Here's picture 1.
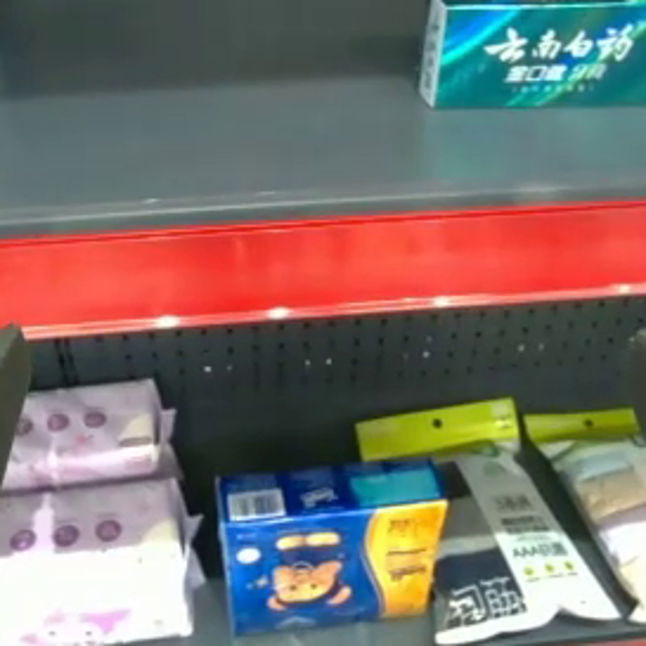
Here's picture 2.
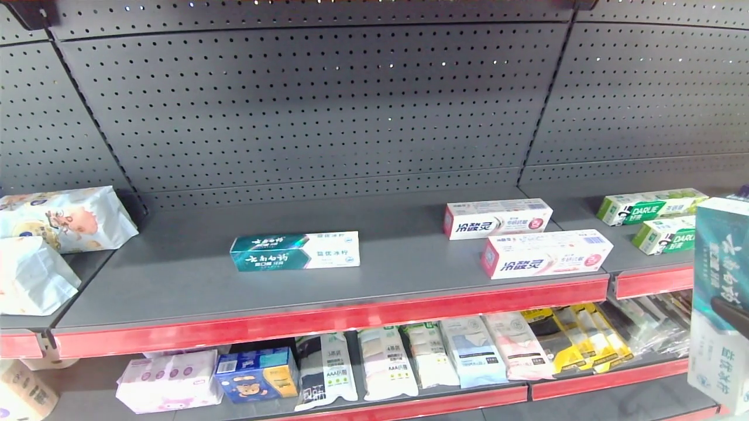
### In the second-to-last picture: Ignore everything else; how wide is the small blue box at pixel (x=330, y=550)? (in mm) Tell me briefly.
I'd estimate 159 mm.

